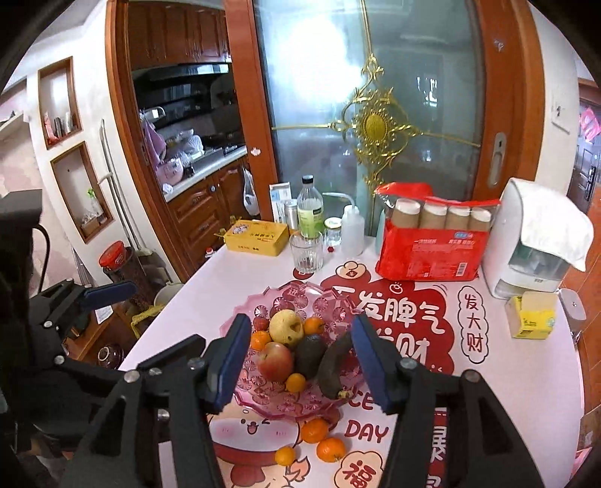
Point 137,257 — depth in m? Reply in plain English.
About 1.249 m from the camera.
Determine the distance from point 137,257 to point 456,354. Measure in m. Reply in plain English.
I get 1.675 m.
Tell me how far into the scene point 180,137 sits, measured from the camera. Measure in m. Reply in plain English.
It's 1.421 m away.
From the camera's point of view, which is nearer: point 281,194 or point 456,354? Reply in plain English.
Looks like point 456,354.
